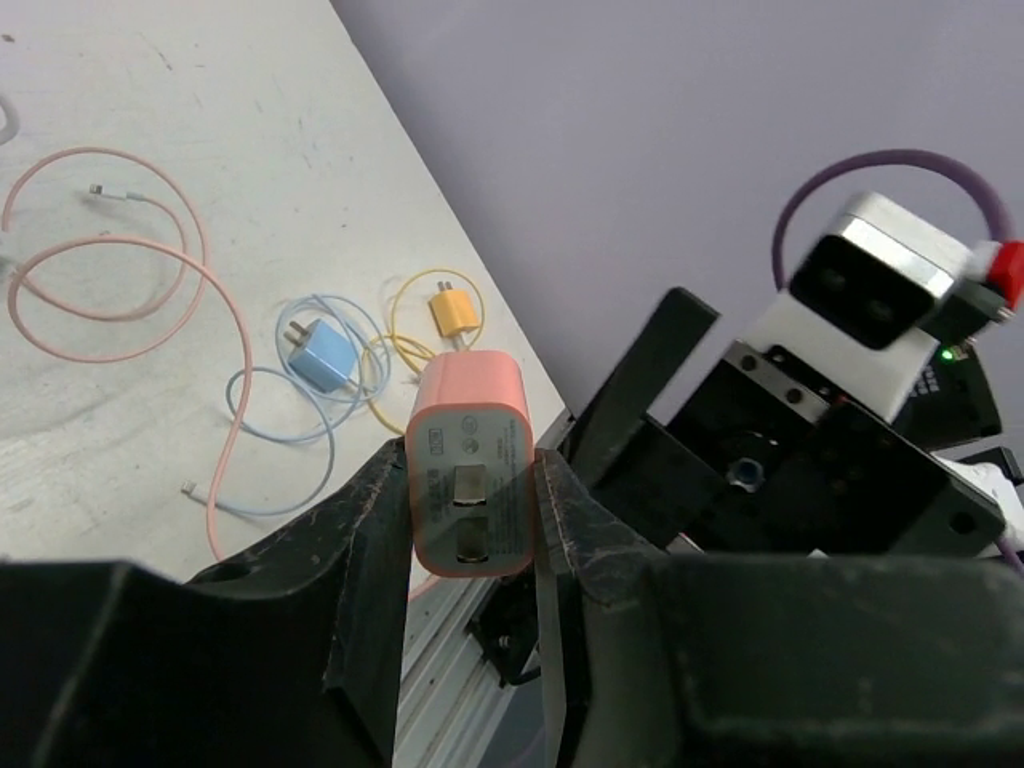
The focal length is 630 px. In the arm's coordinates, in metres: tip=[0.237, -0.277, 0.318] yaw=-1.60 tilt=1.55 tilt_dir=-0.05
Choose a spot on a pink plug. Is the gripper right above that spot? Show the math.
Pink plug: at (468, 464)
Where the gripper would land: (28, 660)
Error right in the image ≈ -0.011 m, ignoring height (the point only appears right of the landing spot because of the viewpoint)
Error up in the image ≈ -0.009 m, ignoring height (the point only appears above the landing spot because of the viewpoint)
Image right, in the arm's axes = (cos(yaw), sin(yaw)) = (cos(-1.60), sin(-1.60)) = (-0.029, -1.000)
Image up, in the arm's axes = (-sin(yaw), cos(yaw)) = (1.000, -0.029)
Move = error right × image right + error up × image up = -0.011 × (-0.029, -1.000) + (-0.009) × (1.000, -0.029) = (-0.009, 0.011) m
Target = tip + move = (0.237, -0.277) + (-0.009, 0.011) = (0.228, -0.266) m
Distance to move = √((-0.009)² + 0.011²) = 0.014 m
Lined up (within 0.02 m)? 0.014 < 0.02, so yes
